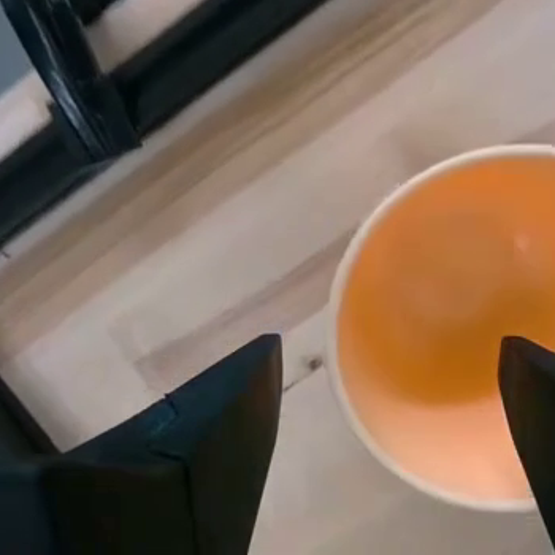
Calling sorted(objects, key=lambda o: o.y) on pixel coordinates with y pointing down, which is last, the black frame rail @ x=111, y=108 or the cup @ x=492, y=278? The cup.
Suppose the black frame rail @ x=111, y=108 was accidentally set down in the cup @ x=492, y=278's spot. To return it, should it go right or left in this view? Left.
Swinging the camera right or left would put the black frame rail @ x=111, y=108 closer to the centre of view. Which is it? Left.
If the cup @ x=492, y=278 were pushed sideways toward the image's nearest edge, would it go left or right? Right.
